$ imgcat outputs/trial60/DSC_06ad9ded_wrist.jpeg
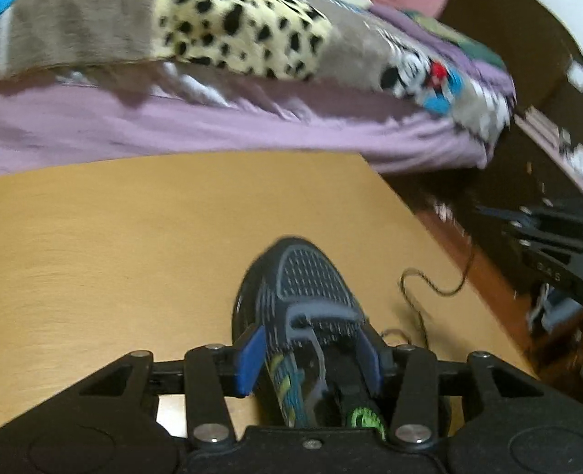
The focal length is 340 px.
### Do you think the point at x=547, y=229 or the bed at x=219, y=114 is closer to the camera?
point at x=547, y=229

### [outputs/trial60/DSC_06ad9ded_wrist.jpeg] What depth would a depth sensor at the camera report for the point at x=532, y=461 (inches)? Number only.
1.6

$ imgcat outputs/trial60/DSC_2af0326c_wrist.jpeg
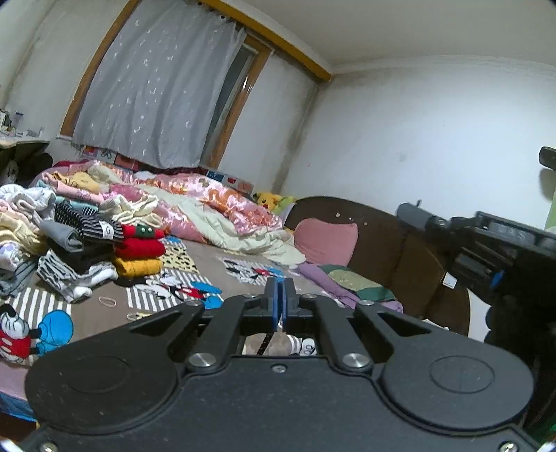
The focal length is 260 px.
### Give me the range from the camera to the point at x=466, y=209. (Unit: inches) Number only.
51.1

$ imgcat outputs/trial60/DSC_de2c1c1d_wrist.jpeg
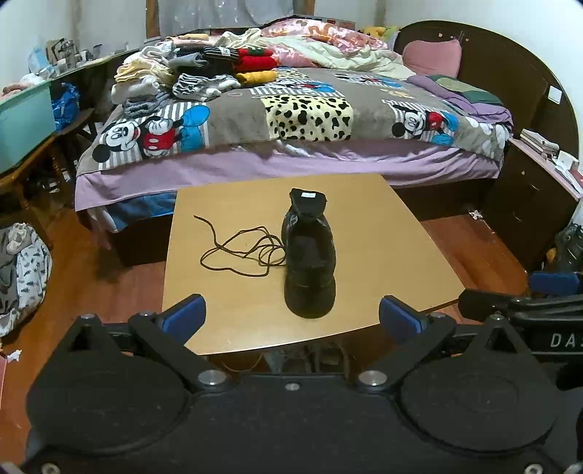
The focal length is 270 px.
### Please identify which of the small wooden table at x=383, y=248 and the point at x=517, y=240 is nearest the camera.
small wooden table at x=383, y=248

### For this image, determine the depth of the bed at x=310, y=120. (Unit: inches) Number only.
31.2

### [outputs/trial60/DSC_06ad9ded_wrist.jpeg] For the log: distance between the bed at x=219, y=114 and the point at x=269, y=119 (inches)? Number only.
3.8

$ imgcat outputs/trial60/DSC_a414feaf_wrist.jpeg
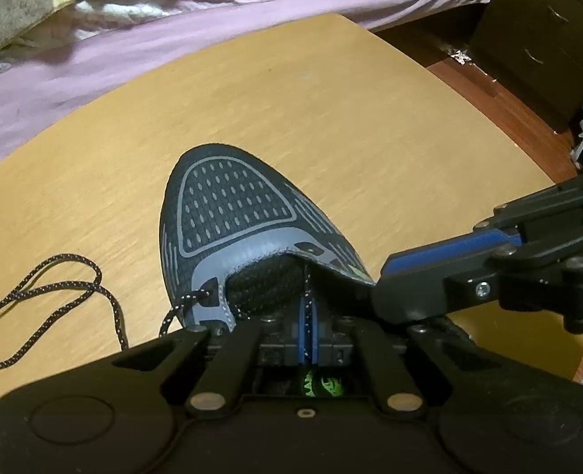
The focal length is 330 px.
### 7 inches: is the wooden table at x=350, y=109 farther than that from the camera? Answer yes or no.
Yes.

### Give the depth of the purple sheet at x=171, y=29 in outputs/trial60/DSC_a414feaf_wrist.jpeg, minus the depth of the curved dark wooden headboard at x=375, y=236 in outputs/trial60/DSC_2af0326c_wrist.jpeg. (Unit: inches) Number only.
-52.3

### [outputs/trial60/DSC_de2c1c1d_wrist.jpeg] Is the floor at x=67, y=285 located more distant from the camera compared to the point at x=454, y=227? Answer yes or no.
No.

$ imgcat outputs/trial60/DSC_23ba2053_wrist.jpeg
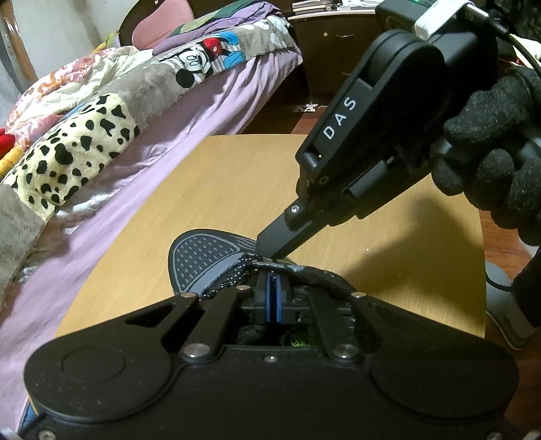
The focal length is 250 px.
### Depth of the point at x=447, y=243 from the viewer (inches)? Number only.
8.6

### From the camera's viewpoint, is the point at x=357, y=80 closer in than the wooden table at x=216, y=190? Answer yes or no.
Yes.

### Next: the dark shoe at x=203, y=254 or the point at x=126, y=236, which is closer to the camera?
dark shoe at x=203, y=254

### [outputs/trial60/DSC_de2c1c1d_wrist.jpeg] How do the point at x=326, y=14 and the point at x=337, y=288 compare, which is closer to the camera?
point at x=337, y=288

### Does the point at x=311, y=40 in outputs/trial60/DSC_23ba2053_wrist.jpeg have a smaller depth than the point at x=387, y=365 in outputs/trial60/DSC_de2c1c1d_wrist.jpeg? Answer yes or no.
No.

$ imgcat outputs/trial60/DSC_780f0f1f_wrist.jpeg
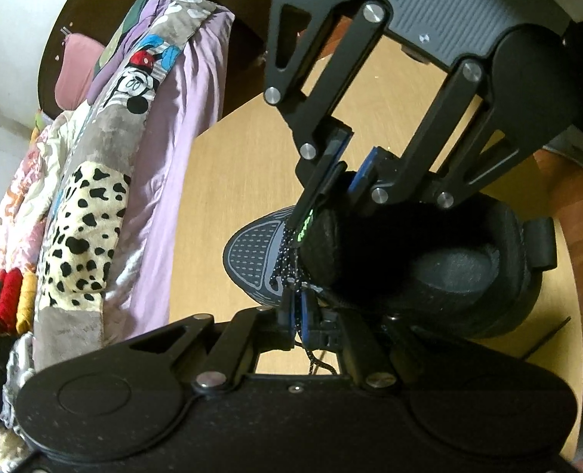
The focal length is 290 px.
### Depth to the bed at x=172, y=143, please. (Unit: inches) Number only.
24.8

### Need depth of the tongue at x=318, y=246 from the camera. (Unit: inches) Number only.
5.1

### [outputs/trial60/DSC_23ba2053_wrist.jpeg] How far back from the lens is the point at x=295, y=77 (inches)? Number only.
43.1

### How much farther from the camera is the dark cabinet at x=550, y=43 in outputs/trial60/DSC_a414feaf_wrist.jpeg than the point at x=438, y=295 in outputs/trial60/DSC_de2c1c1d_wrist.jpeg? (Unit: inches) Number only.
5.8

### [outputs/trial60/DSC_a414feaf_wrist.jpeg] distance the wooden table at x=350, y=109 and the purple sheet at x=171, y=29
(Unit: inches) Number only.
10.1

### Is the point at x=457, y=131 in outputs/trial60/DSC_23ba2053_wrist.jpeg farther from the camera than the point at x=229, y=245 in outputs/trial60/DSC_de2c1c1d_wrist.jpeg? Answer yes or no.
No.

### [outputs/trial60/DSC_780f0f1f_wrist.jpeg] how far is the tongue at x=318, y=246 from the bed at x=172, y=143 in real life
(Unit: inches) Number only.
24.7

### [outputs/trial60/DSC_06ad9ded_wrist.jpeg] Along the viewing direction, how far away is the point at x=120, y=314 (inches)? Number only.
9.3

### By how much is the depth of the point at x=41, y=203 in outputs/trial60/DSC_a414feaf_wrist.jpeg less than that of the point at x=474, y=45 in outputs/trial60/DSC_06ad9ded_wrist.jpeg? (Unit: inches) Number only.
30.4

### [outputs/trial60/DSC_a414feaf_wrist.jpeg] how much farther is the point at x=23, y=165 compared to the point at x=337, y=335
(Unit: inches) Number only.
5.1

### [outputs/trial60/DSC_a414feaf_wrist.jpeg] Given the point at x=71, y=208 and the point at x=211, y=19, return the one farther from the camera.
point at x=211, y=19

